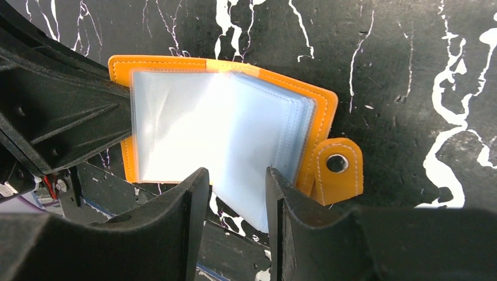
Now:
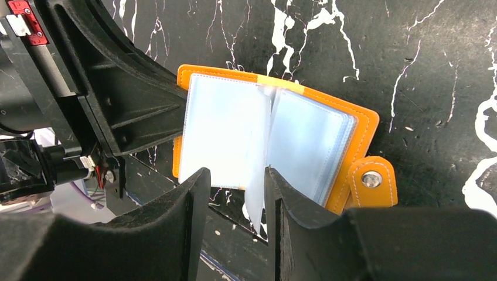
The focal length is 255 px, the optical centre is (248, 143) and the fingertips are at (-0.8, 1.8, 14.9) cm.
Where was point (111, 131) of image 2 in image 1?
[32, 147]
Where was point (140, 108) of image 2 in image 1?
[69, 113]
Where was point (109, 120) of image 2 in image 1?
[27, 135]
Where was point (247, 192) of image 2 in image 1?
[216, 188]
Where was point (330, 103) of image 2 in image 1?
[287, 85]
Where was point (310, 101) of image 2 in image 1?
[265, 87]
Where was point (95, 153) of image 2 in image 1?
[16, 175]
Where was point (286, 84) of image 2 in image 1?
[239, 66]
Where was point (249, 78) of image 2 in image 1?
[197, 64]
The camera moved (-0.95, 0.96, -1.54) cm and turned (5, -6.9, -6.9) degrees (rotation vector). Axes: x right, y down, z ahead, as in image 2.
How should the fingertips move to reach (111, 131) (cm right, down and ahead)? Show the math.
Match in image 1: (32, 147)
Lens distortion: small
Corrected for the turn = (32, 147) rotated by (-5, 6.9, 6.9) degrees = (80, 146)
Shift in x = 80 - 111 = -31 px
Pixels from centre = 80 - 248 = -168 px
Depth = (focal length * move right - pixels from centre * move ahead) / shift = (255 * (-0.95) - (-168) * (-1.54)) / (-31) = (-242.25 - 258.72) / (-31) = -500.97 / (-31) = 16.2 cm
Right of the camera = (x - centre x) * depth / focal length = (111 - 248) * 16.2 / 255 = -8.7 cm
Down from the camera = (y - centre y) * depth / focal length = (131 - 143) * 16.2 / 255 = -0.8 cm
Offset = (right, down, depth) - fingertips = (-8.7, -0.8, 16.2) - (-0.8, 1.8, 14.9) = (-7.9, -2.6, 1.3) cm
Is that point where the fingertips would close? no
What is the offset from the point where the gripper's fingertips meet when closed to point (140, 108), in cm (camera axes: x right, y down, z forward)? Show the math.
Match in image 1: (69, 113)
Lens distortion: small
Corrected for the turn = (69, 113) rotated by (-5, 6.9, 6.9) degrees = (116, 119)
Shift in x = 116 - 140 = -24 px
Pixels from centre = 116 - 248 = -132 px
Depth = (focal length * move right - pixels from centre * move ahead) / shift = (255 * (-0.95) - (-132) * (-1.54)) / (-24) = (-242.25 - 203.28) / (-24) = -445.53 / (-24) = 18.6 cm
Right of the camera = (x - centre x) * depth / focal length = (140 - 248) * 18.6 / 255 = -7.9 cm
Down from the camera = (y - centre y) * depth / focal length = (108 - 143) * 18.6 / 255 = -2.6 cm
Offset = (right, down, depth) - fingertips = (-7.9, -2.6, 18.6) - (-0.8, 1.8, 14.9) = (-7.1, -4.4, 3.7) cm
Is that point where the fingertips would close? no
